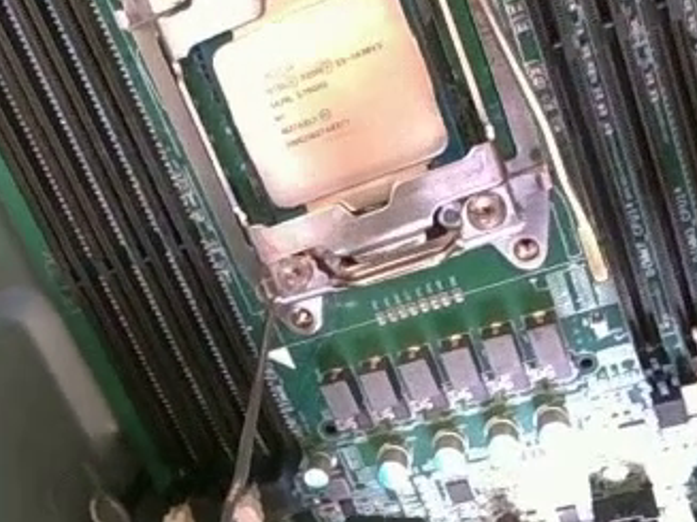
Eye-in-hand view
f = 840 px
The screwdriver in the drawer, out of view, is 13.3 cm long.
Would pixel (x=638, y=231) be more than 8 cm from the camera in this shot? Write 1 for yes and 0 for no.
1

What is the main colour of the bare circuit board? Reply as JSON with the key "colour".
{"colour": "green"}

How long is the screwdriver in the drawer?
The screwdriver in the drawer is 13.3 cm long.

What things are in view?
In view are a motherboard, a CPU in a metal socket frame, long dark memory slots, metal levers, screws, a row of grey components and some small round capacitors.

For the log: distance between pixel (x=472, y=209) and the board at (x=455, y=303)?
2.6 cm.

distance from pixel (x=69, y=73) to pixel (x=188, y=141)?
3.0 cm.

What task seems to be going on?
A processor seems to be being fitted into or removed from its socket on a computer motherboard.

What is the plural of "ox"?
Oxen

